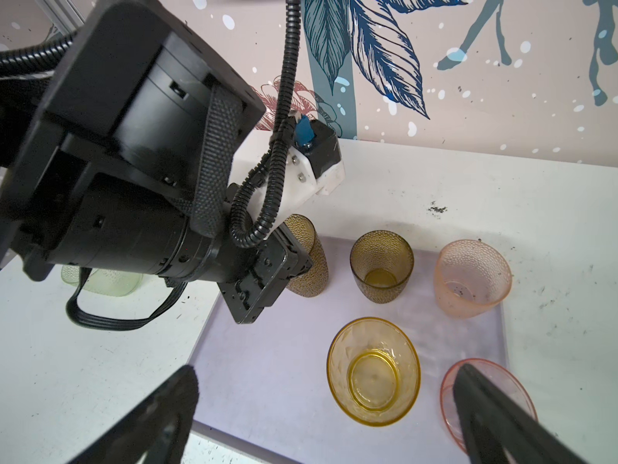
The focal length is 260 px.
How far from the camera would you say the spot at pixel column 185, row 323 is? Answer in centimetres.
The depth is 40.4 cm.

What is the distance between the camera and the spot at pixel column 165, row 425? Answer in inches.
About 3.2 in.

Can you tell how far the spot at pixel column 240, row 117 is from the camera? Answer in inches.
I'd say 4.7 in.

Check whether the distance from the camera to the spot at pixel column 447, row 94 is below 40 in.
Yes

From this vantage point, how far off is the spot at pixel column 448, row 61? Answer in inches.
Depth: 15.5 in.

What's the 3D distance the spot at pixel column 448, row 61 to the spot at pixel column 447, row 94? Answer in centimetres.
It comes to 5.0 cm.

